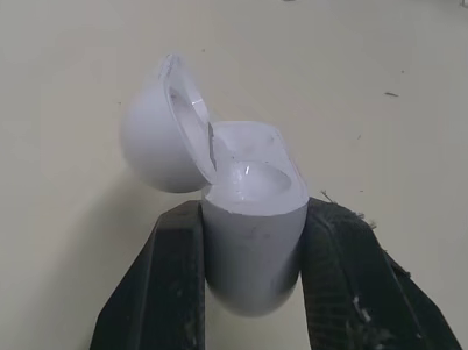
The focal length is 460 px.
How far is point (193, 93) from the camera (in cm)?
10.2
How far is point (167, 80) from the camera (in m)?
0.09
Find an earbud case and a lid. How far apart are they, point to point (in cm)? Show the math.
Earbud case: pixel (243, 201), depth ≈ 8.1 cm
Lid: pixel (157, 137), depth ≈ 8.6 cm
Gap across the image ≈ 2.0 cm
Depth gap = 8.6 − 8.1 = 0.5 cm
Total distance = √(gap across the image² + depth gap²) = √(2.0² + 0.5²) = 2.1 cm
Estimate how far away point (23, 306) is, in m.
0.13
